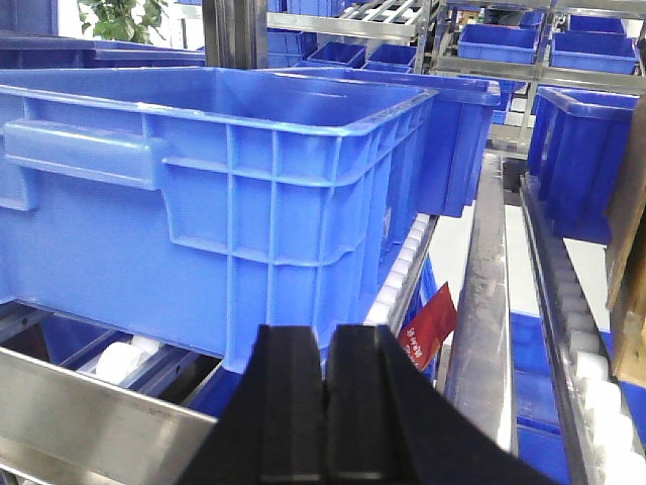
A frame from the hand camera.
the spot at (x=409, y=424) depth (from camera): 7.6cm
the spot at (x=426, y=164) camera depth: 67.2cm
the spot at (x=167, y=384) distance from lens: 36.6cm
